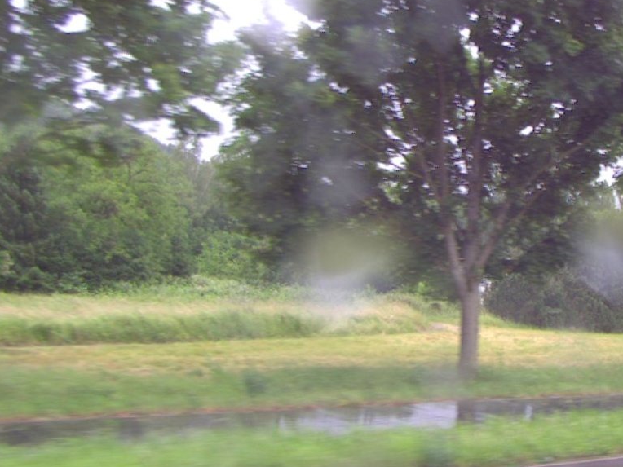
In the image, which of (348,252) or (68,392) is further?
(348,252)

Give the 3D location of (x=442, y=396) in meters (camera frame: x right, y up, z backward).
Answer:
(2.18, -2.62, -13.18)

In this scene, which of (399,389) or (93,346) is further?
(93,346)

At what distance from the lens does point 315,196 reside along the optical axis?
15733mm

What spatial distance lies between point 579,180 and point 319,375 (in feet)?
24.8

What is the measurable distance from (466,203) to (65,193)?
166 ft

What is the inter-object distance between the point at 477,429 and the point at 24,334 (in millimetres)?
18358

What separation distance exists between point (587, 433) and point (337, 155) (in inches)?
326

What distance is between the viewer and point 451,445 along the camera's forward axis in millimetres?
7600

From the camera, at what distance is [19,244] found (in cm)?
6026

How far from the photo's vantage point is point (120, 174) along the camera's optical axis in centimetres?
6737

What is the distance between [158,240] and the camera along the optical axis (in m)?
72.9

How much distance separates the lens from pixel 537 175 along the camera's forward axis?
18.8 meters

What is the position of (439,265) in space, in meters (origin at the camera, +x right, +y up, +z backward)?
(2.63, -0.61, -16.38)

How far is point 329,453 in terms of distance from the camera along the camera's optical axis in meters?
7.25

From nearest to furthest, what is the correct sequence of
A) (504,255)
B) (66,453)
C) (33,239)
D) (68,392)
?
(66,453) < (68,392) < (504,255) < (33,239)

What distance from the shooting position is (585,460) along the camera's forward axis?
8.22 metres

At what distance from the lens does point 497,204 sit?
15782 mm

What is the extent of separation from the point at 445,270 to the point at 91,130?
6969 mm

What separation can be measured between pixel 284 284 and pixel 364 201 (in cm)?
4296

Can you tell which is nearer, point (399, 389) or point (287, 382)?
point (399, 389)

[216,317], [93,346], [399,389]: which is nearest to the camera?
[399,389]

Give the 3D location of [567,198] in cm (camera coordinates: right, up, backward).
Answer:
(557, 78, -1710)
